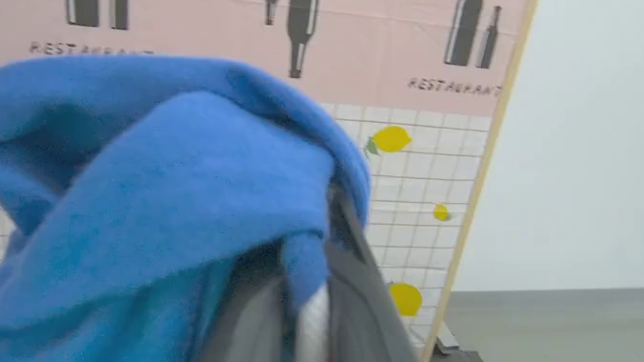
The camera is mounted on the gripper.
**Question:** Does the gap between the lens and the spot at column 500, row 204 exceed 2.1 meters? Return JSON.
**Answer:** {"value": false}

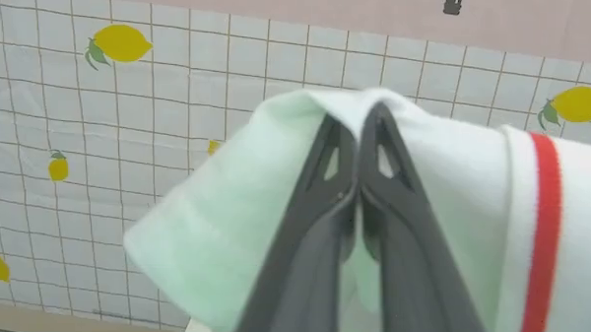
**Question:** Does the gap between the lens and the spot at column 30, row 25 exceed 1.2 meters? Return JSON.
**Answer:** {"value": false}

